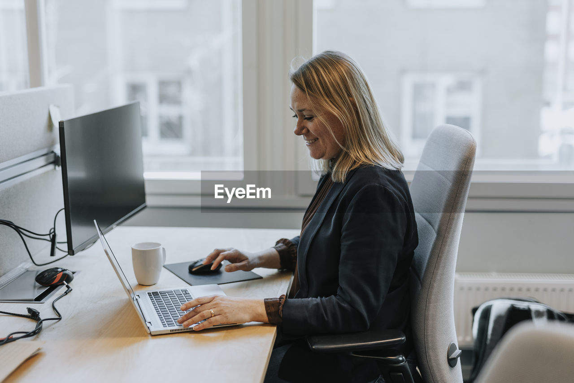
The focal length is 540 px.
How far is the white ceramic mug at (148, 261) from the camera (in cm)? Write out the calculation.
Edge pixels: (148, 242), (148, 285)
Real size ≈ 10.5 cm
Apparent size = 285 - 242 = 43 px
Depth = focal length * real size / apparent size = 540 * 10.5 / 43 = 131.9 cm
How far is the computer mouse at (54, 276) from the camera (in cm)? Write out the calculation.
Edge pixels: (35, 280), (73, 273)
Real size ≈ 9.2 cm
Apparent size = sqrt((73 - 35)^2 + (280 - 273)^2) = 39 px
Depth = focal length * real size / apparent size = 540 * 9.2 / 39 = 127.4 cm
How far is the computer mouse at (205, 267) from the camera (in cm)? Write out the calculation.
Edge pixels: (188, 267), (222, 265)
Real size ≈ 8.9 cm
Apparent size = sqrt((222 - 188)^2 + (267 - 265)^2) = 34 px
Depth = focal length * real size / apparent size = 540 * 8.9 / 34 = 141.4 cm
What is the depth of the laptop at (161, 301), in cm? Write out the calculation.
Edge pixels: (94, 224), (223, 293)
Real size ≈ 31.2 cm
Apparent size = sqrt((223 - 94)^2 + (293 - 224)^2) = 146 px
Depth = focal length * real size / apparent size = 540 * 31.2 / 146 = 115.4 cm
